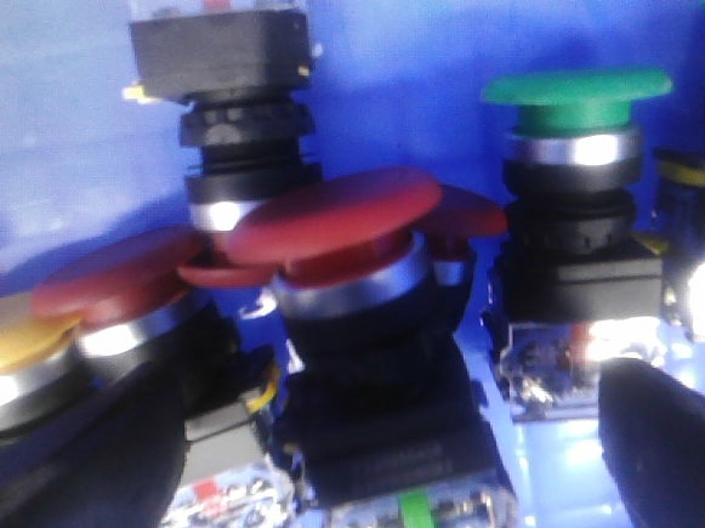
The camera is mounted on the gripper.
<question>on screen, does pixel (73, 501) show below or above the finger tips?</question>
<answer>below</answer>
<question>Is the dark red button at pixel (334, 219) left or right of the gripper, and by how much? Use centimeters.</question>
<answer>left: 0.8</answer>
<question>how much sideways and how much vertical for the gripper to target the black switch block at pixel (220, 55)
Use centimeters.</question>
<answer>left: 3.2, up: 6.9</answer>
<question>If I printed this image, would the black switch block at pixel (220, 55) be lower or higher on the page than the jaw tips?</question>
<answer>higher</answer>
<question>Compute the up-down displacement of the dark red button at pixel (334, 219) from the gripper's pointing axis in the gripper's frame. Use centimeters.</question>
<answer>up: 4.6</answer>
